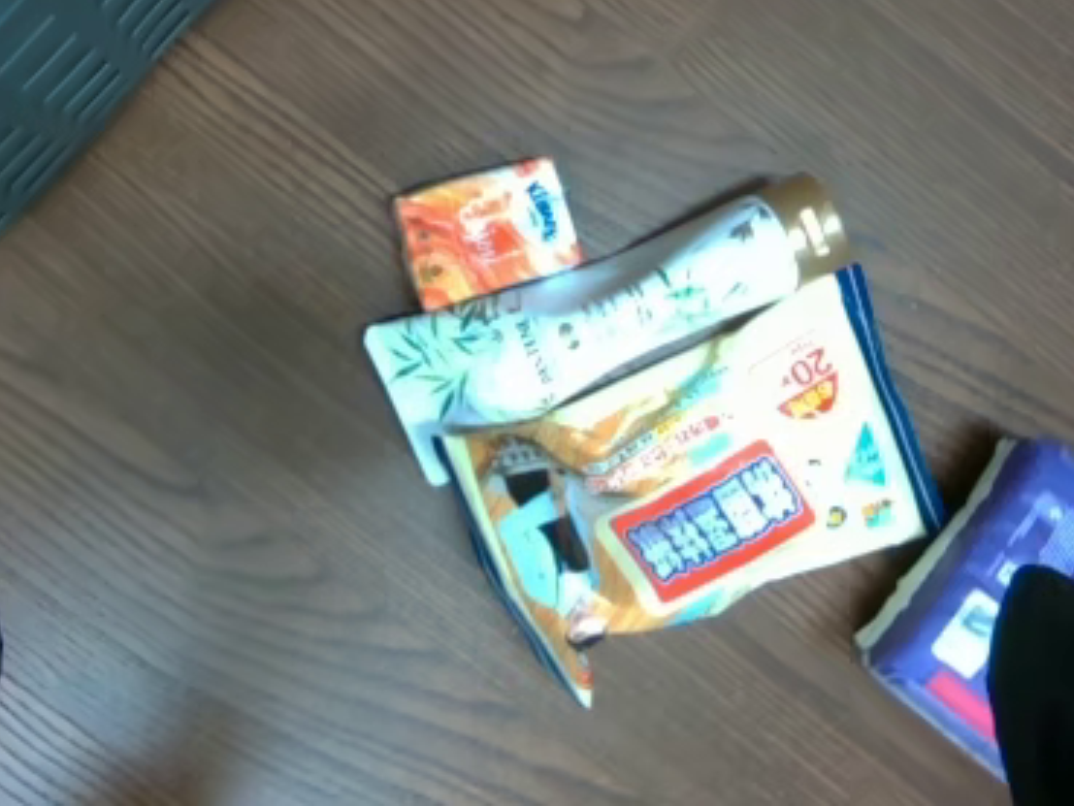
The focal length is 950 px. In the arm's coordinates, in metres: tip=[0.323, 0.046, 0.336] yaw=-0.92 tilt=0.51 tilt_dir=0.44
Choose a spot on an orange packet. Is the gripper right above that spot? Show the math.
Orange packet: at (487, 225)
Spot straight below the gripper: (393, 387)
Gap right in the image ≈ 0.040 m
Gap up in the image ≈ 0.073 m
Image right, in the arm's axes = (cos(yaw), sin(yaw)) = (cos(-0.92), sin(-0.92)) = (0.606, -0.796)
Image up, in the arm's axes = (-sin(yaw), cos(yaw)) = (0.796, 0.606)
Move = gap right × image right + gap up × image up = 0.040 × (0.606, -0.796) + 0.073 × (0.796, 0.606) = (0.082, 0.012) m
Goal = tip + move = (0.323, 0.046) + (0.082, 0.012) = (0.405, 0.058) m
Distance to move = √(0.082² + 0.012²) = 0.083 m
Lined up (within 0.02 m)? 0.083 ≥ 0.02, so no
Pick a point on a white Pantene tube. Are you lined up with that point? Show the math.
White Pantene tube: at (487, 359)
Spot straight below the gripper: (393, 387)
Gap right in the image ≈ 0.040 m
Gap up in the image ≈ 0.014 m
Image right, in the arm's axes = (cos(yaw), sin(yaw)) = (cos(-0.92), sin(-0.92)) = (0.606, -0.796)
Image up, in the arm's axes = (-sin(yaw), cos(yaw)) = (0.796, 0.606)
Move = gap right × image right + gap up × image up = 0.040 × (0.606, -0.796) + 0.014 × (0.796, 0.606) = (0.035, -0.023) m
Goal = tip + move = (0.323, 0.046) + (0.035, -0.023) = (0.358, 0.023) m
Distance to move = √(0.035² + (-0.023)²) = 0.042 m
Lined up (within 0.02 m)? 0.042 ≥ 0.02, so no
